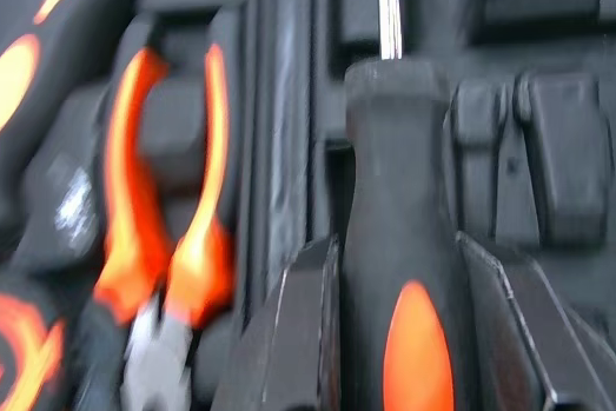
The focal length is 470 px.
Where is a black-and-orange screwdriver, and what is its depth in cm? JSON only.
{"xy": [414, 385], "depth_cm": 7.1}
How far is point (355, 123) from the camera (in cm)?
9.7
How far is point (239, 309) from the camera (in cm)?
11.1
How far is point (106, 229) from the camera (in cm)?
12.3
